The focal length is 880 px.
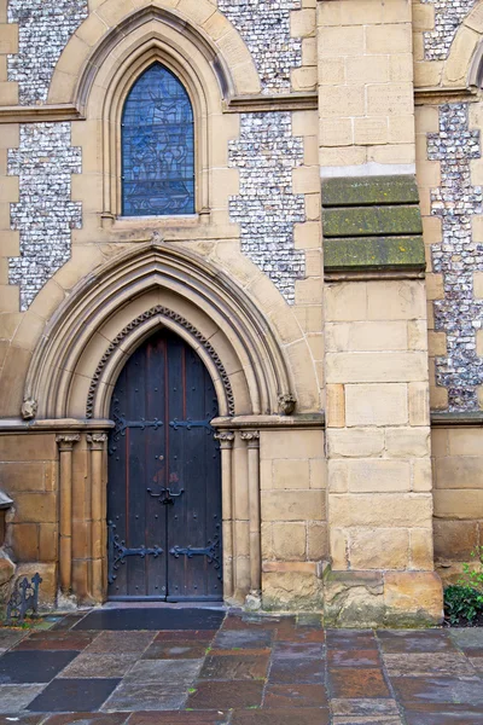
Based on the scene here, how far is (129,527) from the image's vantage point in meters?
8.16

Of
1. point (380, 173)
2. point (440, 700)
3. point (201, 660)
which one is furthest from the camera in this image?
point (380, 173)

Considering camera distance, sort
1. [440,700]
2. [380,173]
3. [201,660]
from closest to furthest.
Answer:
[440,700], [201,660], [380,173]

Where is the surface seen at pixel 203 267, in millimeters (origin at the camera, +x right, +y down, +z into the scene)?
(-341, -850, 7918)

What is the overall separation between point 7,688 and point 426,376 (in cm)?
384

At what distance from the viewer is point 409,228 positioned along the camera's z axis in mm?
7238

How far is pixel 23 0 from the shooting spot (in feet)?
27.1

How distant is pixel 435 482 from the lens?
7703 mm

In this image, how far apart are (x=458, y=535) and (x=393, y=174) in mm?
3172

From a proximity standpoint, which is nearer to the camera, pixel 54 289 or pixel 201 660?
pixel 201 660

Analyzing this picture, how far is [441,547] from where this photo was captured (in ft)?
25.2

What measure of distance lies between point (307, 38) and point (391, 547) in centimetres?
457

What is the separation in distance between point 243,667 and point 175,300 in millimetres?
3503

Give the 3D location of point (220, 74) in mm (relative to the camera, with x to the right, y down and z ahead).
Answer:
(-194, -2638, 8086)

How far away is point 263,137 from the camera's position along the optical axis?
8.04 m

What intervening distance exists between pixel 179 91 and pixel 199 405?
2.97m

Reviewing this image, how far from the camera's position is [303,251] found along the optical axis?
790cm

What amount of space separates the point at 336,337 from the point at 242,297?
3.67ft

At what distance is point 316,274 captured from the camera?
7.88 meters

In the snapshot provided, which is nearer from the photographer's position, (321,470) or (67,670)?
(67,670)

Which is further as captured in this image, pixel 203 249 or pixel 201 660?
pixel 203 249

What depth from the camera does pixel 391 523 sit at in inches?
275

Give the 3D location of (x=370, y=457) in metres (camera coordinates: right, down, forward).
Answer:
(1.02, 0.75, 7.03)
